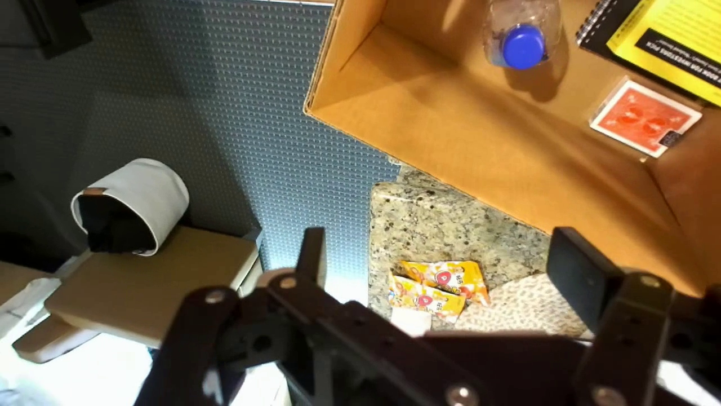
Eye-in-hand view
width across the red card deck (mm):
67
the red card deck span (mm):
94
which nearer the box vs the red card deck:
box
